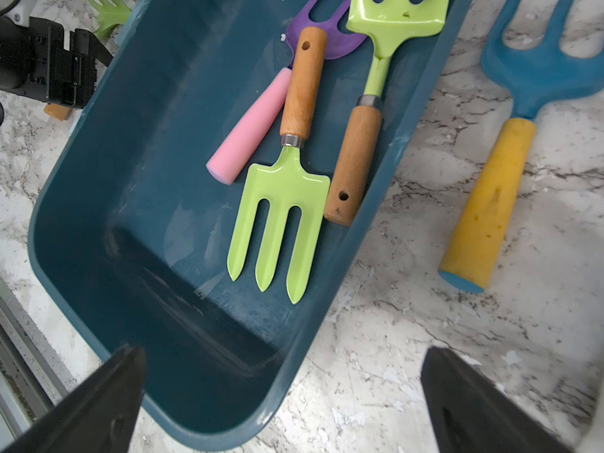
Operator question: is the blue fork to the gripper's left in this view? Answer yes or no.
No.
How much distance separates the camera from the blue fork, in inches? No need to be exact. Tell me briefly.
7 inches, roughly.
